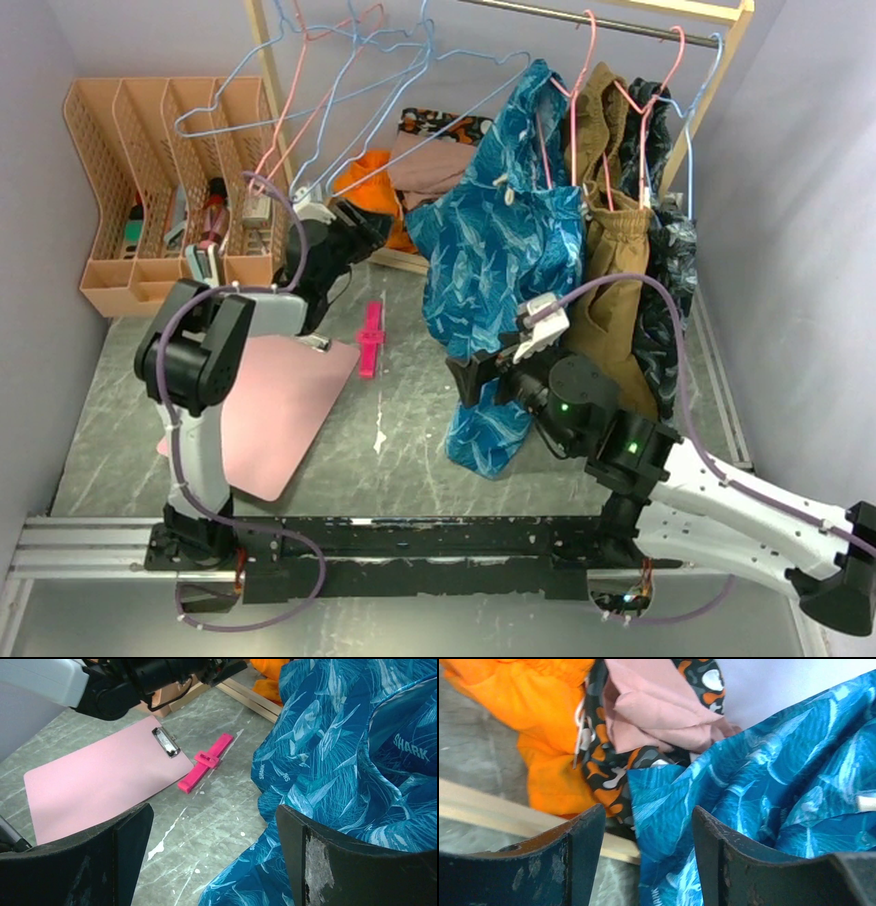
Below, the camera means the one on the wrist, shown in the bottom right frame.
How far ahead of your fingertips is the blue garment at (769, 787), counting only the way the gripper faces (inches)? 3.2 inches
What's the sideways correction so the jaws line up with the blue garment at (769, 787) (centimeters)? Right 13.7 centimeters
